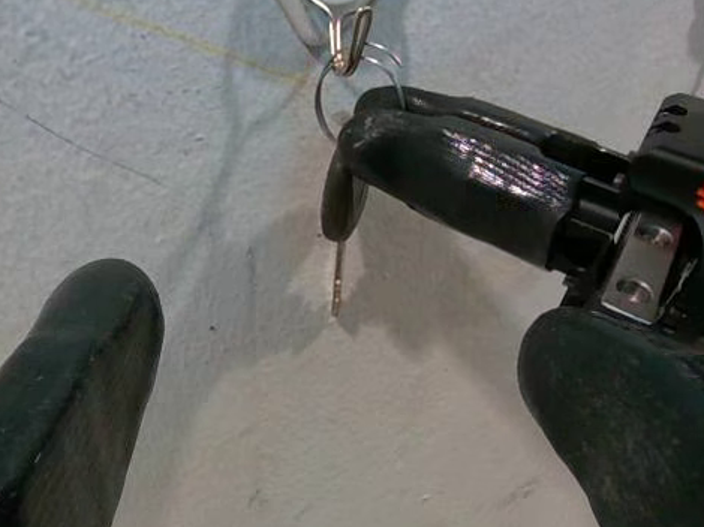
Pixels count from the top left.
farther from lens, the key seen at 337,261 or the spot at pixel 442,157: the key seen at 337,261
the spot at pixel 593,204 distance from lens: 149 millimetres
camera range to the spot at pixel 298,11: 194 millimetres
